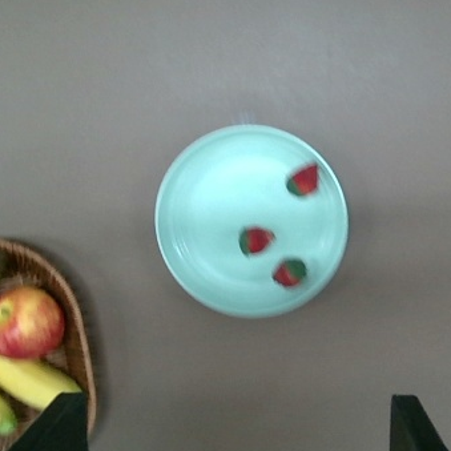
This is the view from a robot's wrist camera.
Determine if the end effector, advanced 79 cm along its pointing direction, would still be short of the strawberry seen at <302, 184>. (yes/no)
no
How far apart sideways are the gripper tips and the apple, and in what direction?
23.9 cm left
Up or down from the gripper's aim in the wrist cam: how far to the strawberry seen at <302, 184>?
5.7 cm up
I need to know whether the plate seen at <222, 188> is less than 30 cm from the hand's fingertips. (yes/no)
no
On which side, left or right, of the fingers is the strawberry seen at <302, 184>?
right
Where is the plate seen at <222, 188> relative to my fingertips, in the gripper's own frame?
4.3 cm left / 5.2 cm up / 38.6 cm forward
